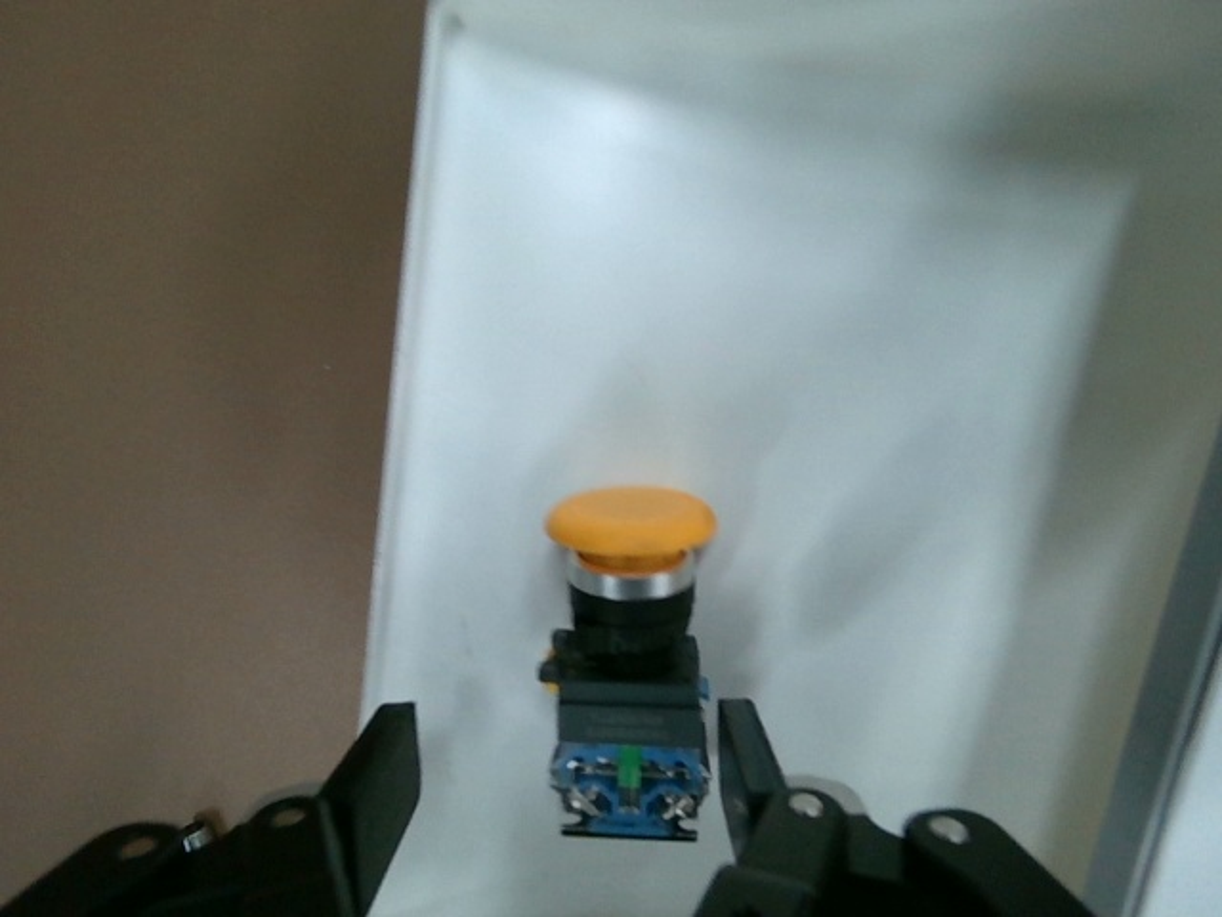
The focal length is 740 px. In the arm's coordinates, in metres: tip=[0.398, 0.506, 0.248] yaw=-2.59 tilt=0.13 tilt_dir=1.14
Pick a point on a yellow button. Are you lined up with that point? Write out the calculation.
Yellow button: at (625, 535)
Where the gripper would land: (610, 583)
Gap right in the picture ≈ 0.004 m
Gap up in the picture ≈ 0.015 m
Picture right, in the arm's axes = (cos(yaw), sin(yaw)) = (cos(-2.59), sin(-2.59)) = (-0.852, -0.524)
Picture up, in the arm's axes = (-sin(yaw), cos(yaw)) = (0.524, -0.852)
Move = gap right * picture right + gap up * picture up = 0.004 * (-0.852, -0.524) + 0.015 * (0.524, -0.852) = (0.004, -0.015) m
Target = tip + move = (0.398, 0.506) + (0.004, -0.015) = (0.402, 0.491) m
Distance to move = sqrt(0.004^2 + (-0.015)^2) = 0.016 m
Lined up (within 0.02 m)? 0.016 < 0.02, so yes
